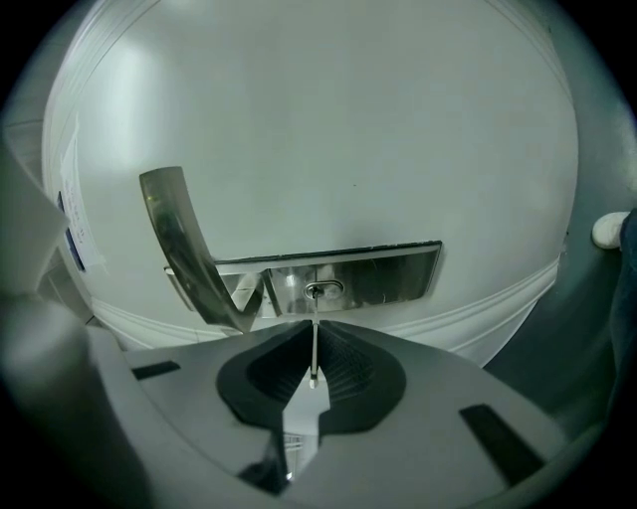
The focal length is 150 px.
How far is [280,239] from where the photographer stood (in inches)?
5.13

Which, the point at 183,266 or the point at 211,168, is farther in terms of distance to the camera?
the point at 211,168

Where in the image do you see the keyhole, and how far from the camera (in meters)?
(322, 289), 0.146 meters

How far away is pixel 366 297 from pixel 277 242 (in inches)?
4.28

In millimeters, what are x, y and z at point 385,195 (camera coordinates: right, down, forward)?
(54, -46, 113)

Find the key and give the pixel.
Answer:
(315,348)

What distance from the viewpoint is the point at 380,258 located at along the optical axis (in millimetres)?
132

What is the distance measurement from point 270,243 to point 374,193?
9.9cm

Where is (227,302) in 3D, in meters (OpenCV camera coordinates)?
(-0.066, 0.037, 0.095)

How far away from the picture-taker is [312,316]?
0.555 feet

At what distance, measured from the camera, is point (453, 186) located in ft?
0.346

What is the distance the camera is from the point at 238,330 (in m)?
0.110

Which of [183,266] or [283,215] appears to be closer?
[183,266]

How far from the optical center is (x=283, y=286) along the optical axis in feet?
0.468

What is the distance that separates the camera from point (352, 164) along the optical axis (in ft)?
0.340

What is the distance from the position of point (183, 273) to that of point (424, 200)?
0.604 ft

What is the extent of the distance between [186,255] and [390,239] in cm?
15.4

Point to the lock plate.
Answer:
[383,275]

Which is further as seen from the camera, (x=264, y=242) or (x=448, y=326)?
(x=448, y=326)

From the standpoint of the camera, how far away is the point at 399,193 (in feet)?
0.367
